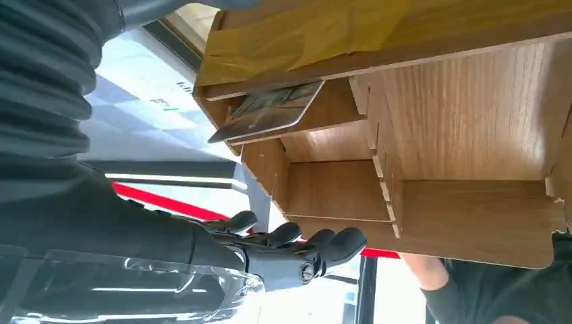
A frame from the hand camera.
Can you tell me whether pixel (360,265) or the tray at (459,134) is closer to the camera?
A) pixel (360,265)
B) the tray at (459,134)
B) the tray at (459,134)
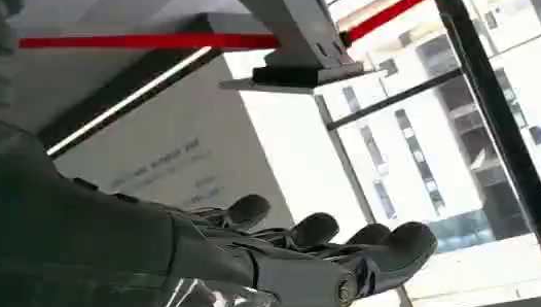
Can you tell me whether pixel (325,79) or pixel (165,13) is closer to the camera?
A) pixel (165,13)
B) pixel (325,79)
B) pixel (325,79)
